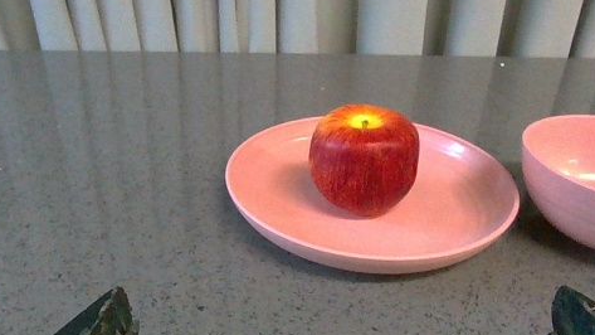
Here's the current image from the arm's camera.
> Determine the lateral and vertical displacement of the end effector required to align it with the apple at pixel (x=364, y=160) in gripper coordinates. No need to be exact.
37 mm right, 66 mm down
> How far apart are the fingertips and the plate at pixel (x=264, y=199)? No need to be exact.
roughly 249 mm
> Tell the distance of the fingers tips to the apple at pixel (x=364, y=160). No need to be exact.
roughly 205 mm
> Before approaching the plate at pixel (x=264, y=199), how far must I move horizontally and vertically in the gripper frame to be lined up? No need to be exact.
24 mm left, 111 mm down
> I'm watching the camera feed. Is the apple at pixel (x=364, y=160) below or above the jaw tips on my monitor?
above
